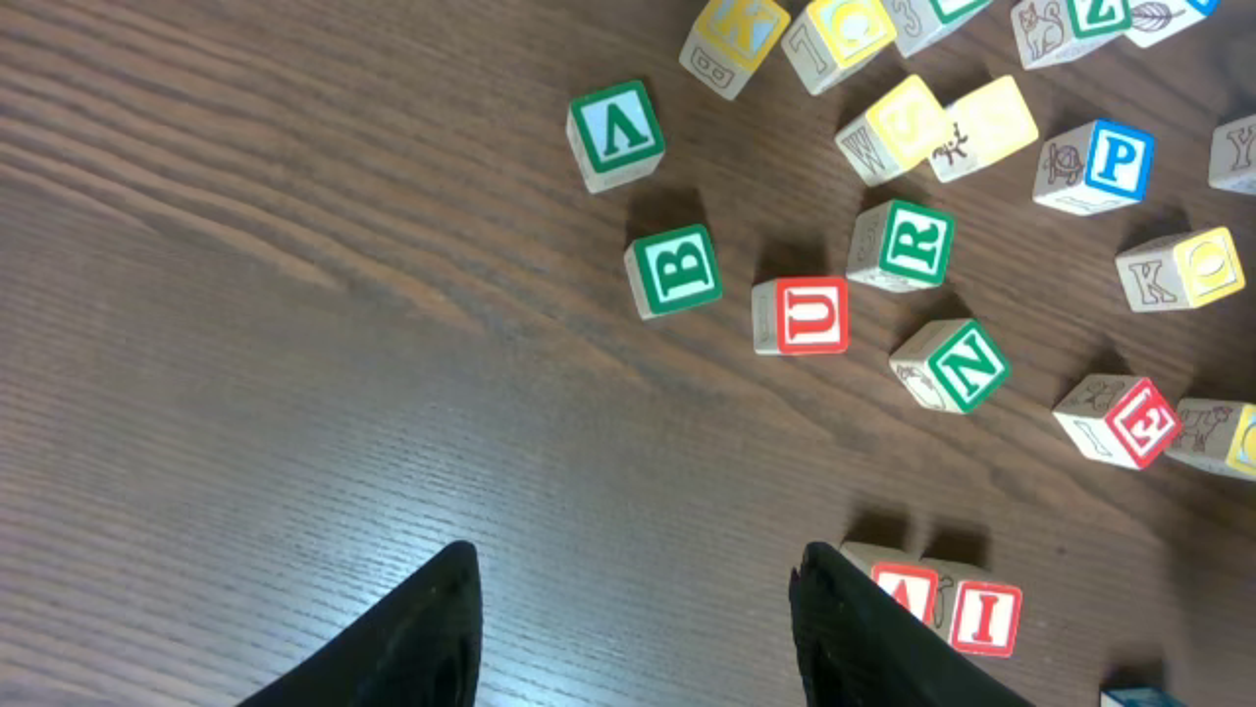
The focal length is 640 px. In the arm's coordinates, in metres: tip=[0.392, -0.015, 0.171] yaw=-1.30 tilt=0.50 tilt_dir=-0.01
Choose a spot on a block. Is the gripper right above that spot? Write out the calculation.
Block: pixel (948, 364)
Going straight down, the gripper lands at: (564, 443)
Gap right in the image ≈ 0.155 m
Gap up in the image ≈ 0.036 m
Image right, in the arm's axes = (cos(yaw), sin(yaw)) = (cos(-1.30), sin(-1.30)) = (0.267, -0.964)
Image up, in the arm's axes = (-sin(yaw), cos(yaw)) = (0.964, 0.267)
Move = gap right × image right + gap up × image up = 0.155 × (0.267, -0.964) + 0.036 × (0.964, 0.267) = (0.076, -0.140) m
Target = tip + move = (0.392, -0.015) + (0.076, -0.140) = (0.468, -0.155) m
Length of the move = √(0.076² + (-0.140)²) = 0.159 m
Lined up (within 0.02 m)? 0.159 ≥ 0.02, so no
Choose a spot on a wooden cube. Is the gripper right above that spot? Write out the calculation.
Wooden cube: pixel (799, 317)
Going straight down, the gripper lands at: (564, 443)
Gap right in the image ≈ 0.090 m
Gap up in the image ≈ 0.054 m
Image right, in the arm's axes = (cos(yaw), sin(yaw)) = (cos(-1.30), sin(-1.30)) = (0.267, -0.964)
Image up, in the arm's axes = (-sin(yaw), cos(yaw)) = (0.964, 0.267)
Move = gap right × image right + gap up × image up = 0.090 × (0.267, -0.964) + 0.054 × (0.964, 0.267) = (0.076, -0.072) m
Target = tip + move = (0.392, -0.015) + (0.076, -0.072) = (0.468, -0.087) m
Length of the move = √(0.076² + (-0.072)²) = 0.105 m
Lined up (within 0.02 m)? 0.105 ≥ 0.02, so no
